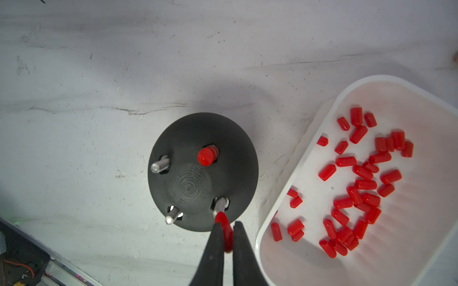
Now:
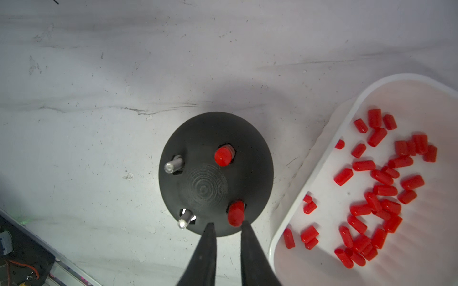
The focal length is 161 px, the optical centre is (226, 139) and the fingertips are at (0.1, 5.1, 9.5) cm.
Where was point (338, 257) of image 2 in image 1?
[322, 248]
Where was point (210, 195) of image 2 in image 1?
[195, 192]
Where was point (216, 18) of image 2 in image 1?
[204, 19]
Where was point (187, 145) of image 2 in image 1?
[173, 145]
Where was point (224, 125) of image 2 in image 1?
[208, 126]
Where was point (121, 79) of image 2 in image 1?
[111, 80]
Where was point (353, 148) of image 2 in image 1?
[337, 145]
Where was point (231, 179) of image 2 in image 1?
[215, 177]
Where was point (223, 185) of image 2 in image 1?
[207, 183]
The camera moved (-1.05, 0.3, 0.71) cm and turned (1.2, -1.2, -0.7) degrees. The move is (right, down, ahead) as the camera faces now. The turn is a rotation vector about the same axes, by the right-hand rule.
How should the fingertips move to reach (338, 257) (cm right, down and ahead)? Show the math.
Same point in image 1: (322, 248)
Lens distortion: small
With the camera's turn undone = (322, 248) rotated by (-1.2, 1.2, 0.7) degrees = (327, 256)
Disparity in x = 327 - 338 = -11 px
Pixels from centre = 327 - 226 = 101 px
Depth = (focal length * move right - pixels from centre * move ahead) / disparity = (161 * (-1.05) - 101 * 0.71) / (-11) = (-169.05 - 71.71) / (-11) = -240.76 / (-11) = 21.9 cm
Right of the camera ~ 15.4 cm
Down from the camera ~ 15.0 cm
Offset = (right, down, depth) - fingertips = (15.4, 15.0, 21.9) - (0.1, 5.1, 9.5) = (15.3, 9.9, 12.4) cm
Would the fingertips close on that exact spot? no
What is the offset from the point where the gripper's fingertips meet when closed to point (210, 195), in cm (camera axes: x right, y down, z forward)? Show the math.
Same point in image 1: (195, 192)
Lens distortion: small
With the camera's turn undone = (195, 192) rotated by (-1.2, 1.2, 0.7) degrees = (198, 195)
Disparity in x = 198 - 210 = -12 px
Pixels from centre = 198 - 226 = -28 px
Depth = (focal length * move right - pixels from centre * move ahead) / disparity = (161 * (-1.05) - (-28) * 0.71) / (-12) = (-169.05 - (-19.88)) / (-12) = -149.17 / (-12) = 12.4 cm
Right of the camera ~ -1.2 cm
Down from the camera ~ 4.0 cm
Offset = (right, down, depth) - fingertips = (-1.2, 4.0, 12.4) - (0.1, 5.1, 9.5) = (-1.3, -1.1, 2.9) cm
Would the fingertips close on that exact spot? no
